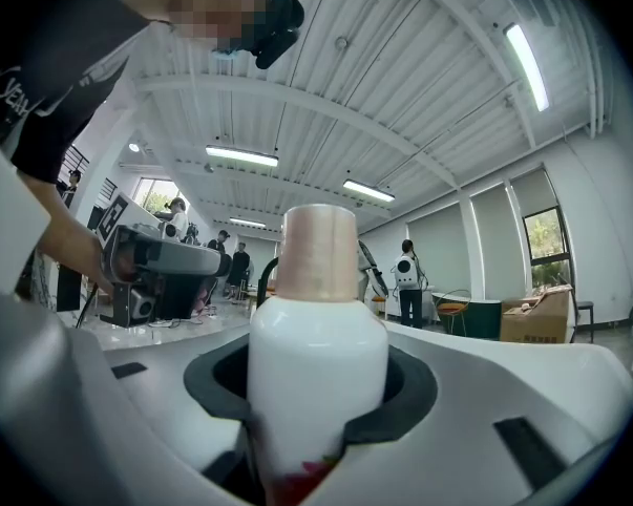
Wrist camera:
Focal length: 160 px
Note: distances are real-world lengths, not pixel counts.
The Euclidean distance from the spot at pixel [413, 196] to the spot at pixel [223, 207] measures 5.7 metres.
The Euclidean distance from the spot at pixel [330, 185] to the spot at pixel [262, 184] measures 1.5 metres.
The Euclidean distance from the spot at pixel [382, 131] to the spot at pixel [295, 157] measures 1.6 metres.
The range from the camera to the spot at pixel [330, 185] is 3.5 metres.
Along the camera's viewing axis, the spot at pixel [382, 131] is 1.9 metres out.
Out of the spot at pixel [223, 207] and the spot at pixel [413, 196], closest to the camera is the spot at pixel [413, 196].
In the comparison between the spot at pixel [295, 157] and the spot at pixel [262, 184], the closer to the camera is the spot at pixel [295, 157].
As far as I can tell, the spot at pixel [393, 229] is 4.5 metres from the camera.
